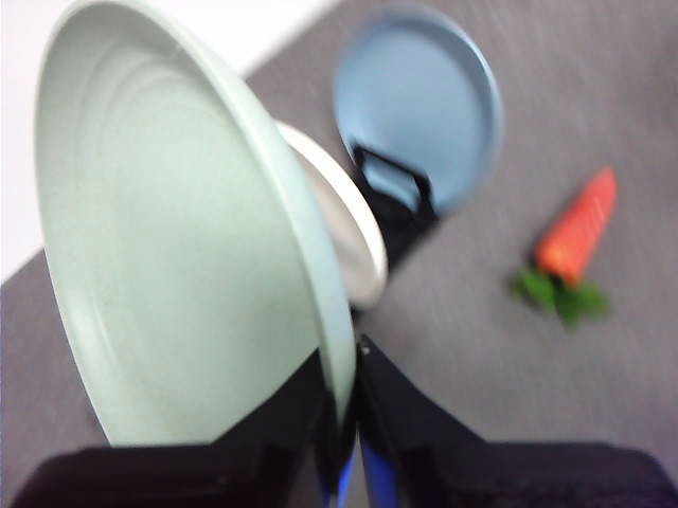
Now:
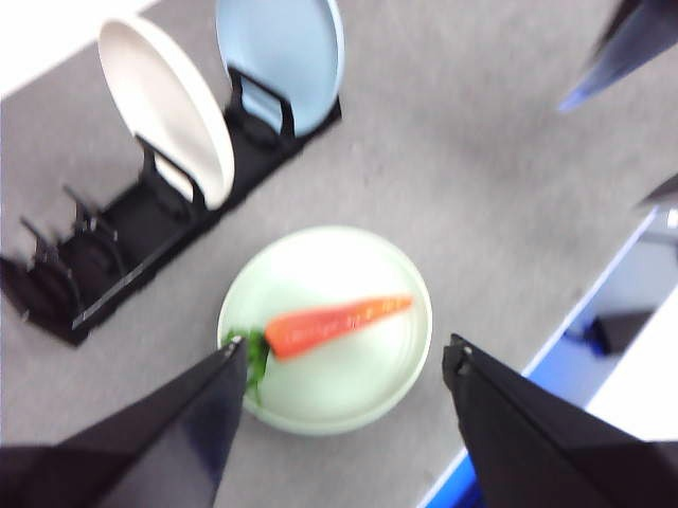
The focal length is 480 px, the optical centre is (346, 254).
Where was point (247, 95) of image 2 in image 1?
[371, 171]
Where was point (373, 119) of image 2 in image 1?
[516, 180]
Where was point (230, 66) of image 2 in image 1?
[353, 144]
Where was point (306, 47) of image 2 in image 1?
[443, 115]
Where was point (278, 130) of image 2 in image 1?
[411, 207]
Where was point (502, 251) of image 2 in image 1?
out of view
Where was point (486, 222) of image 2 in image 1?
out of view
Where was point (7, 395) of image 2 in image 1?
out of view
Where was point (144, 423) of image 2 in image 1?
on the gripper
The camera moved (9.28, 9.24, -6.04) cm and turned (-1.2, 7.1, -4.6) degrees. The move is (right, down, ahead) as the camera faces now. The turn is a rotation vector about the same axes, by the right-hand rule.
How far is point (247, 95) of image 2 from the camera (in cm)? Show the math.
Match in image 1: (371, 171)
Lens distortion: small
With the camera's turn undone = (371, 171) rotated by (1.2, -7.1, 4.6) degrees = (319, 160)
Parallax in x = 319 − 247 = 72 px
Pixels from centre = 319 − 346 = -27 px
Depth = (focal length × move right − pixels from centre × move ahead) / parallax = (480 × 9.28 − (-27) × (-6.04)) / 72 = (4454.4 − 163.08) / 72 = 4291.32 / 72 = 59.6 cm
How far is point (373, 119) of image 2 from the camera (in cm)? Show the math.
Match in image 1: (516, 180)
Lens distortion: small
With the camera's turn undone = (516, 180) rotated by (1.2, -7.1, 4.6) degrees = (458, 184)
Parallax in x = 458 − 373 = 85 px
Pixels from centre = 458 − 346 = 112 px
Depth = (focal length × move right − pixels from centre × move ahead) / parallax = (480 × 9.28 − 112 × (-6.04)) / 85 = (4454.4 − (-676.48)) / 85 = 5130.88 / 85 = 60.4 cm
